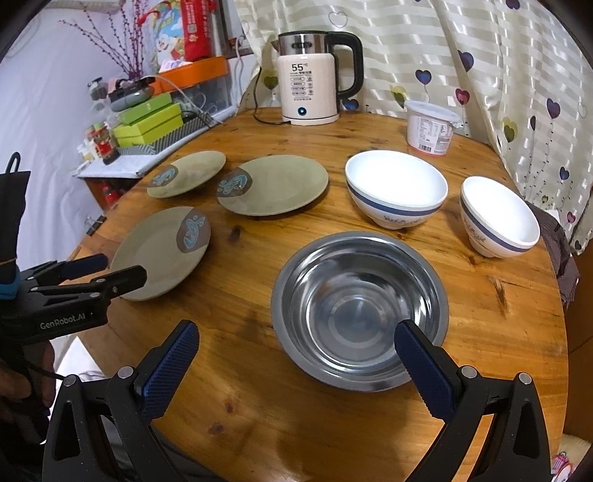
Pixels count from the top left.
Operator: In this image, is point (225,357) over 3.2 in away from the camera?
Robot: yep
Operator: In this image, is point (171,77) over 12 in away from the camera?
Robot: yep
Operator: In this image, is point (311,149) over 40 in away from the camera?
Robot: nope
